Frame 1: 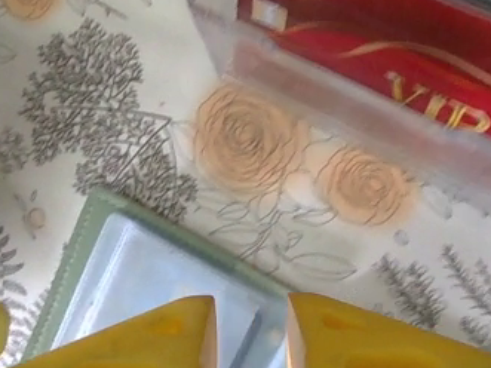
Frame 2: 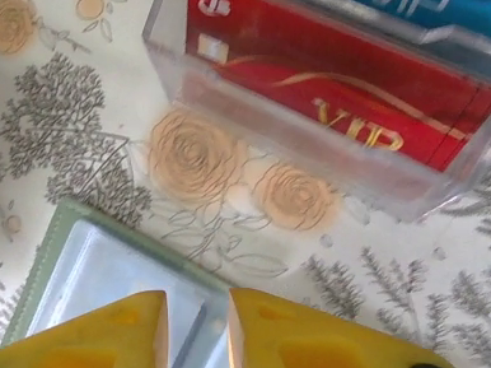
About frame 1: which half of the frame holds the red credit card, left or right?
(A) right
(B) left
A
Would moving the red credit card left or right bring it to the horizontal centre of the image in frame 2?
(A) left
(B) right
A
